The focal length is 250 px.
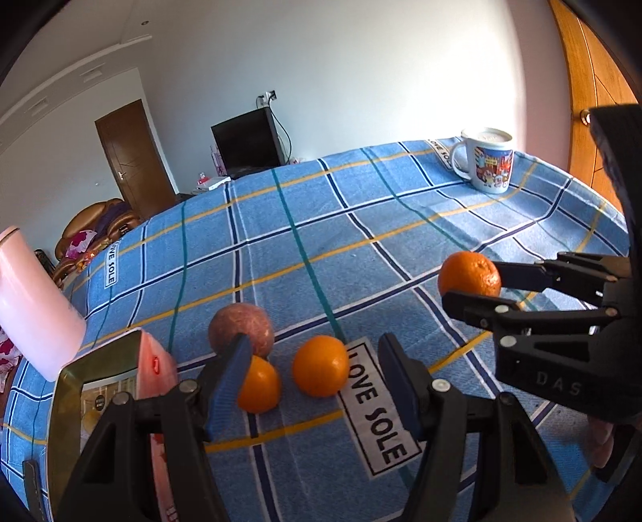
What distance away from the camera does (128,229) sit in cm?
236.0

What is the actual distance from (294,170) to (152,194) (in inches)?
166.01

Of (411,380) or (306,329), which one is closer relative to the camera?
(411,380)

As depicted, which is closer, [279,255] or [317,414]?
[317,414]

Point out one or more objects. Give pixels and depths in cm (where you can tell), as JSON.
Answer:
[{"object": "reddish-brown round fruit", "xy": [241, 327]}, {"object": "small orange", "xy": [260, 384], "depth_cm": 13.2}]

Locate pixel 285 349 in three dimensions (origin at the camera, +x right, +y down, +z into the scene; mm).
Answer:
(-22, 57, 181)

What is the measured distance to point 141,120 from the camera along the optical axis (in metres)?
2.67

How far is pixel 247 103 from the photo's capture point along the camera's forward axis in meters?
1.50

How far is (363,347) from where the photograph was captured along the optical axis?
16.9cm

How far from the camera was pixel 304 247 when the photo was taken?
0.28 meters

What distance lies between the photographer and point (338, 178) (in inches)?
13.66

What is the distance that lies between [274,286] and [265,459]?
160 millimetres

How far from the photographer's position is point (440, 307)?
0.18 m

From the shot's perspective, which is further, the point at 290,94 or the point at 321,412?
the point at 290,94

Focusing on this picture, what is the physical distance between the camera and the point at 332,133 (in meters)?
1.28

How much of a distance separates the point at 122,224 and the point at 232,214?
10.071 ft

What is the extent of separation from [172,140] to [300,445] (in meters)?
3.89

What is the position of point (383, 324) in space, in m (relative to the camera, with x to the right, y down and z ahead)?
(0.053, 0.038, 0.180)
